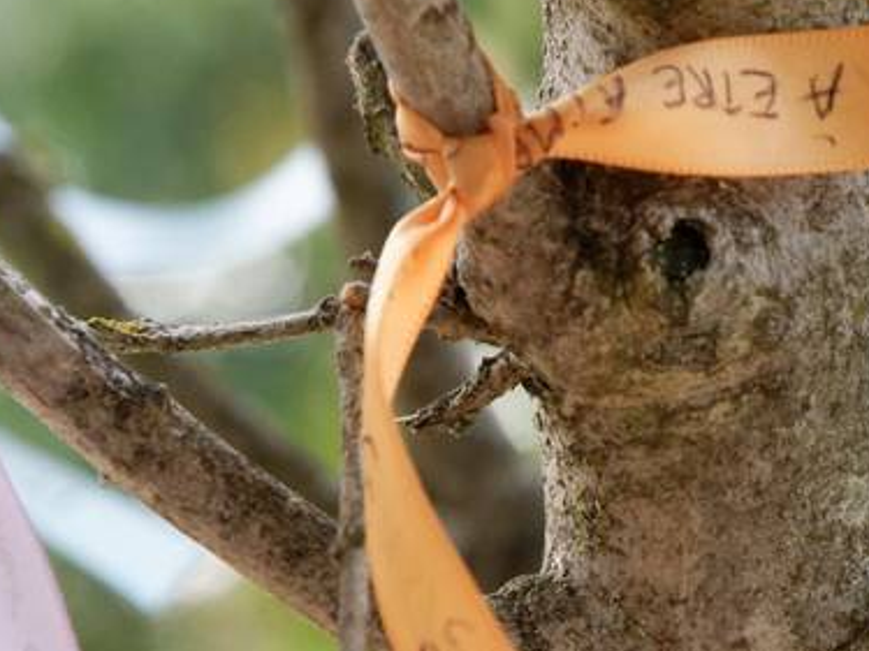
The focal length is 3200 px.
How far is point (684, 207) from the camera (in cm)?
53.7
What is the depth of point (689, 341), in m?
0.54
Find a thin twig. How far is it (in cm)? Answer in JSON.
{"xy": [348, 529], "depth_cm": 51.4}
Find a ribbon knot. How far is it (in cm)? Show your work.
Location: (466, 151)
Endpoints: (402, 149), (520, 144)
Size in pixels = √((520 - 402)² + (149 - 144)²) = 118 px
Actual size ≈ 1.9 cm
Depth = focal length × actual size / size in pixels = 3200 × 1.9 / 118 = 51.5 cm
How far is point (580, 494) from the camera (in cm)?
57.0
